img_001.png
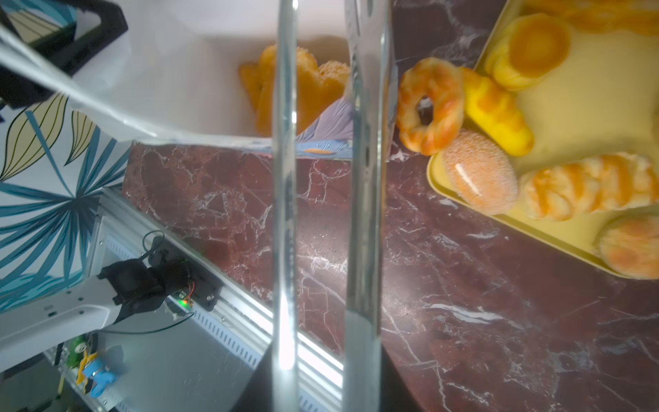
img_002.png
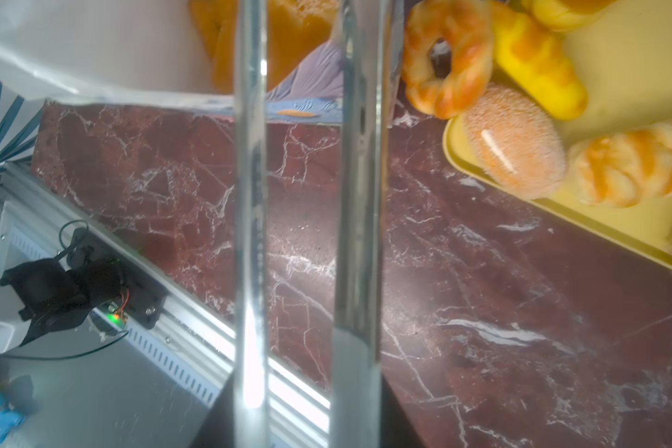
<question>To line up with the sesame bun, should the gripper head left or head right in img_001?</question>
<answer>right</answer>
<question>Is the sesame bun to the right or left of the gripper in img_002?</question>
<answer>right</answer>
